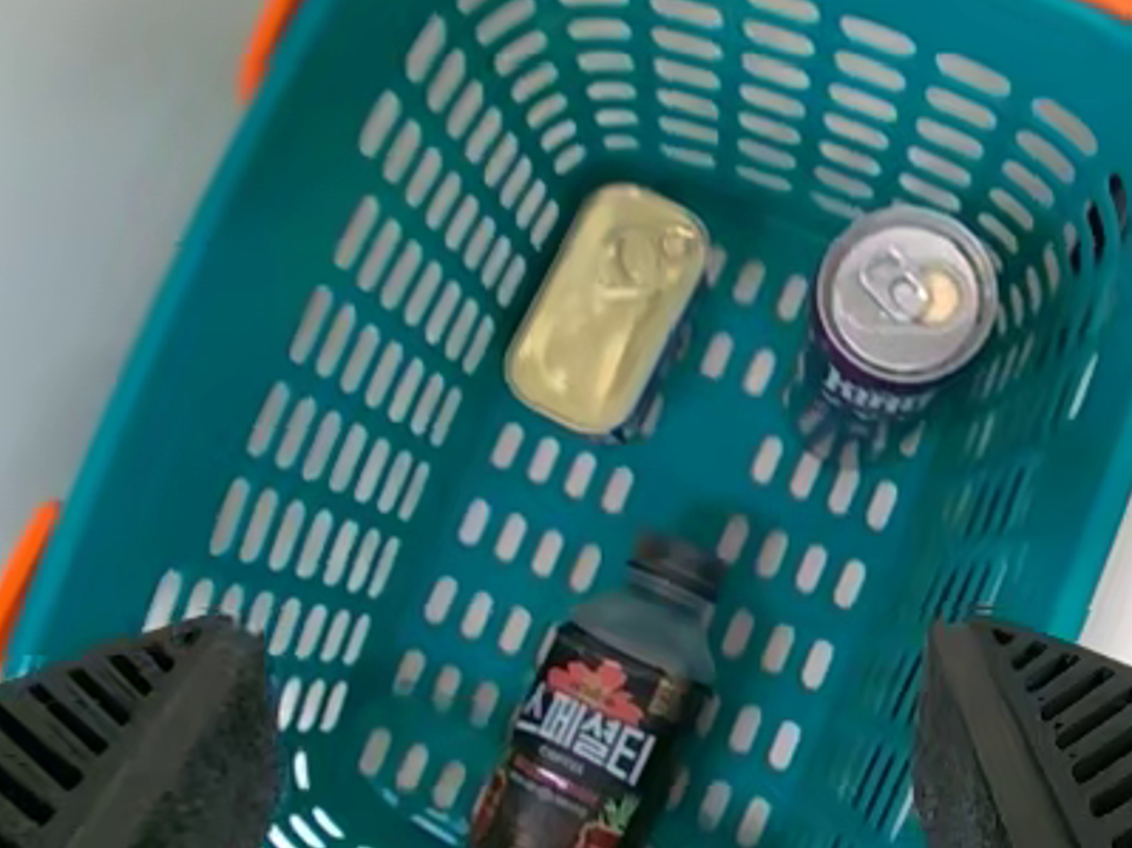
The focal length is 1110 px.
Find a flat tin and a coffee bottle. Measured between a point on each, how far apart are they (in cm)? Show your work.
Flat tin: pixel (611, 313), depth ≈ 44.7 cm
Coffee bottle: pixel (583, 772), depth ≈ 40.9 cm
Gap across the image ≈ 17.8 cm
Depth gap = 44.7 − 40.9 = 3.8 cm
Straight-line distance = √(gap across the image² + depth gap²) = √(17.8² + 3.8²) = 18.2 cm
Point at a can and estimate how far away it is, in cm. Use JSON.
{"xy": [906, 296], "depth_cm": 33.6}
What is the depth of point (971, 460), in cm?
41.5
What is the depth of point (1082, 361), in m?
0.333
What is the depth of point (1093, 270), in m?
0.354
